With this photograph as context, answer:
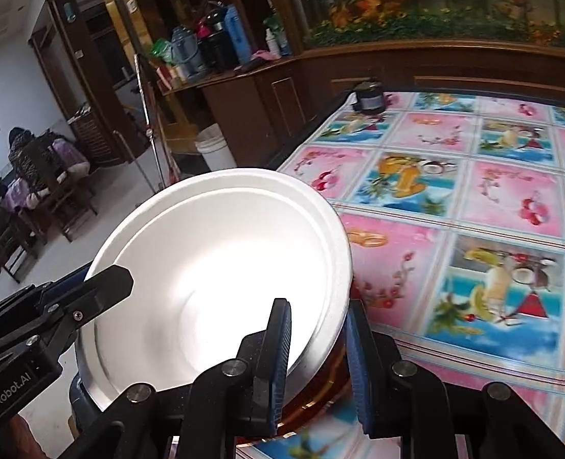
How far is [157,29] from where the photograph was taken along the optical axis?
5.576 ft

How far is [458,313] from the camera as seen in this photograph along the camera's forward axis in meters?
0.242

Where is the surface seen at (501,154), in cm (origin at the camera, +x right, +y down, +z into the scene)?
(32.0, -11.2, 37.1)

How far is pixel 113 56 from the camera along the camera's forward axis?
149.17 inches

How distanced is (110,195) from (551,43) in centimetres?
363.3

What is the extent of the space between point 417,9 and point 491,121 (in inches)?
37.01

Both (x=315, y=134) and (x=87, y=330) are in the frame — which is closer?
(x=87, y=330)

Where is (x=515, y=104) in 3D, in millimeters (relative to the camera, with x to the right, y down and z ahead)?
(448, -247, 453)

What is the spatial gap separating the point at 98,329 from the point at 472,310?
0.952 feet

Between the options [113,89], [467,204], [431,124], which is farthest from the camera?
[113,89]

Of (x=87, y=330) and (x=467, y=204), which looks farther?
(x=467, y=204)

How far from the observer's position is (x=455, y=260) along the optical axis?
28.2cm

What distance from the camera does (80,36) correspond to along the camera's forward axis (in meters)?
2.545

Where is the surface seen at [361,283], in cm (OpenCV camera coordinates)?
(7.9, 5.5, 30.7)

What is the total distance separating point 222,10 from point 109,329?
1885mm

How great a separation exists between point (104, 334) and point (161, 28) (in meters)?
2.245

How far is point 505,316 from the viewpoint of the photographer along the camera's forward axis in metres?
0.219

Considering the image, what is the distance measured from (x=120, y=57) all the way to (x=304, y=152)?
4.876 metres

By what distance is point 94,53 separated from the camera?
2.782 metres

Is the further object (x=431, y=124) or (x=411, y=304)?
(x=431, y=124)

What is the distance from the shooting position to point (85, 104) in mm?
3456

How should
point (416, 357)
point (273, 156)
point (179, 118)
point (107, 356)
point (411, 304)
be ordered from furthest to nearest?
point (179, 118), point (273, 156), point (411, 304), point (416, 357), point (107, 356)

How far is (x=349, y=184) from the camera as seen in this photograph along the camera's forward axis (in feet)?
1.426
